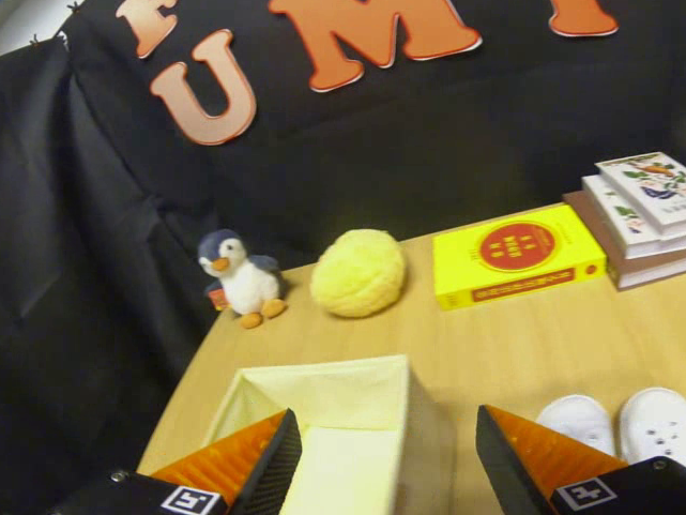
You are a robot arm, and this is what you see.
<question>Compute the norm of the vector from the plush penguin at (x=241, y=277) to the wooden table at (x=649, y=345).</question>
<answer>0.715 m</answer>
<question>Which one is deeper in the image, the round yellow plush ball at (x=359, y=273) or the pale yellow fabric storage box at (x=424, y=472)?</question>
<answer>the round yellow plush ball</answer>
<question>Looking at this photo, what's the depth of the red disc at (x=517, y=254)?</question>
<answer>0.499 m</answer>
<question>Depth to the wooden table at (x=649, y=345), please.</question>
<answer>0.289 m</answer>
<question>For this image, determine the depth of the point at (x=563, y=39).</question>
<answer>0.474 m</answer>
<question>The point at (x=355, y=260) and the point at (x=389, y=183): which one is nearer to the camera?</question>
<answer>the point at (x=355, y=260)</answer>
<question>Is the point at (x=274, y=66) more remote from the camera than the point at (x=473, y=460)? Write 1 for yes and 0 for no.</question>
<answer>1</answer>
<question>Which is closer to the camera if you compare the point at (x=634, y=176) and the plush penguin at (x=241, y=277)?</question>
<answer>the point at (x=634, y=176)</answer>
